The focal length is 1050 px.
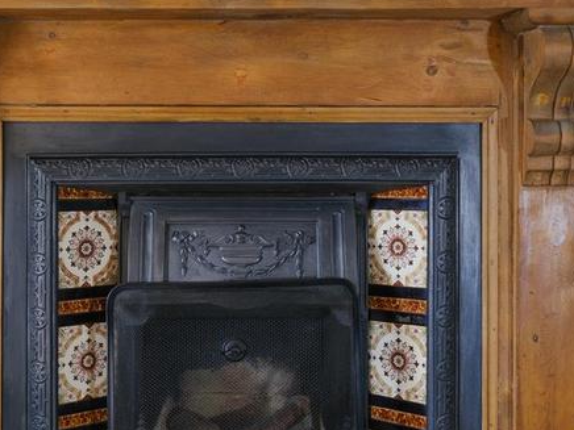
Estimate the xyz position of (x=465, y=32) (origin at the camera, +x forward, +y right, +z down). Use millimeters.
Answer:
(2185, 362, -371)

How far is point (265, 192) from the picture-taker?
222 centimetres

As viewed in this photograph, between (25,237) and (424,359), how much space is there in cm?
87

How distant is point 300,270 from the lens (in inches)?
87.0

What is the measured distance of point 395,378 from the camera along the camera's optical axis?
224cm

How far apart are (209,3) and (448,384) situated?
2.99 ft

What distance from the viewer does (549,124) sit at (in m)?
2.11

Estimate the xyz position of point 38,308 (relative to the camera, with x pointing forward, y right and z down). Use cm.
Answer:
(216, -51, 19)

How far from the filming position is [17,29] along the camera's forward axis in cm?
215

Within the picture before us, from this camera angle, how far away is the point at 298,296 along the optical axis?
212 cm

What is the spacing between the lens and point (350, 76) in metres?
2.18

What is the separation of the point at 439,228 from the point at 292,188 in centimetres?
31

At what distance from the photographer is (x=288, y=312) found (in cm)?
213

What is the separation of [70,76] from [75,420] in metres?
0.72

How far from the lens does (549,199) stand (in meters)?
2.16

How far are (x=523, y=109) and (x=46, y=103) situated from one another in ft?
3.17

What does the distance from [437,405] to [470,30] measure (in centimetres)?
77

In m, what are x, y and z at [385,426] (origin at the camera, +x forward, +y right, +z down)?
(2.26, 0.21, 0.46)
